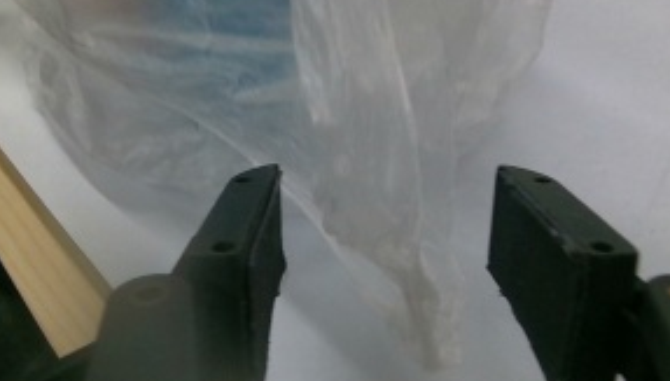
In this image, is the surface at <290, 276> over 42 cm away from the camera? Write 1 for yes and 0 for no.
0
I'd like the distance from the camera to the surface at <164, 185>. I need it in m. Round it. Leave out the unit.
0.21
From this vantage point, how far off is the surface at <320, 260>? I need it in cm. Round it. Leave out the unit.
18
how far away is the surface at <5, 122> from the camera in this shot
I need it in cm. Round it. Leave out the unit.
25
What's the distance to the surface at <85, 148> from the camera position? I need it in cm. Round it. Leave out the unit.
23
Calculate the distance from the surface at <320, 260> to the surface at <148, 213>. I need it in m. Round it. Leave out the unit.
0.07
